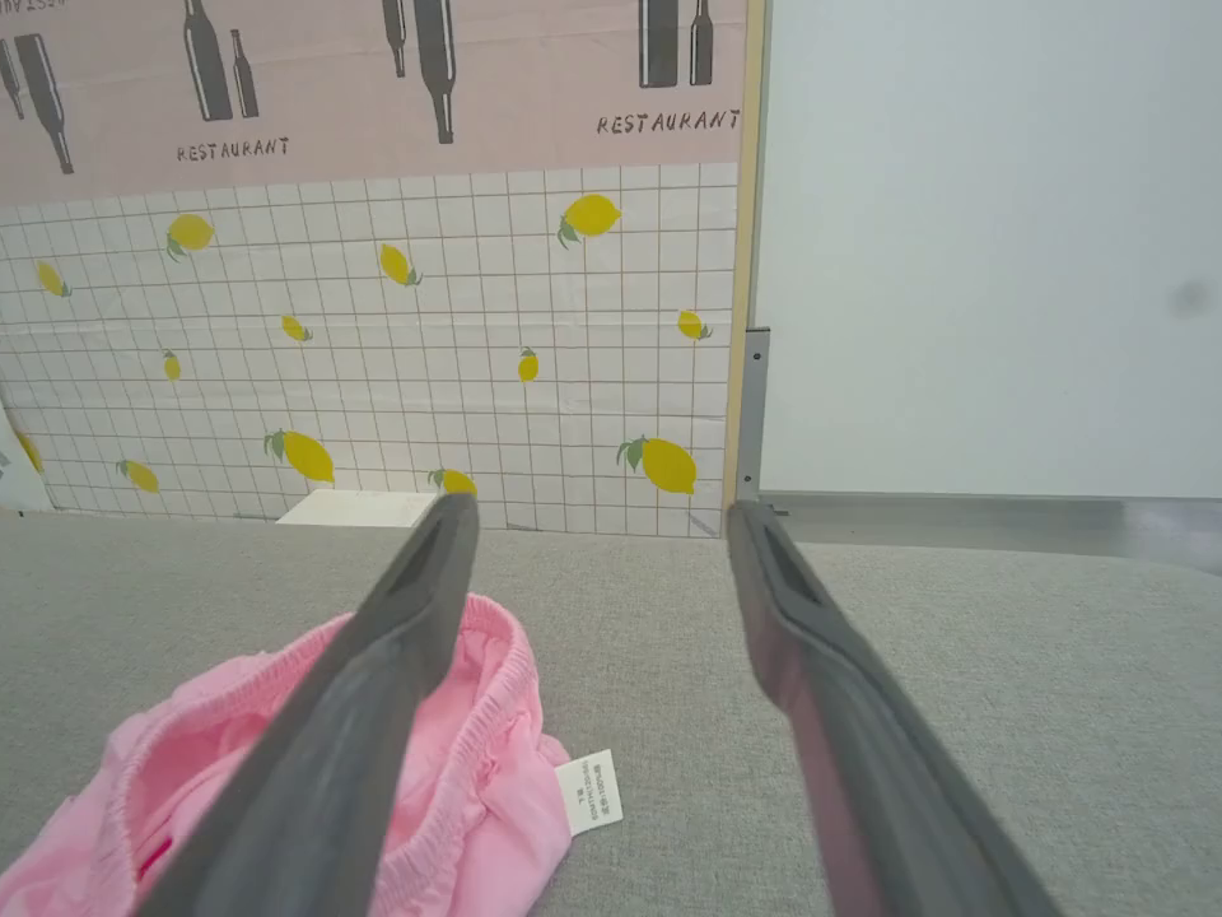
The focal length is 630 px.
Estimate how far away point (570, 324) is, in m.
0.865
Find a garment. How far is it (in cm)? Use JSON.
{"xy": [474, 848], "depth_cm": 20.9}
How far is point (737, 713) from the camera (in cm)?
27.9
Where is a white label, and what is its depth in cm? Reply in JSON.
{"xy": [587, 781], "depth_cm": 25.0}
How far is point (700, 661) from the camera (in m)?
0.312
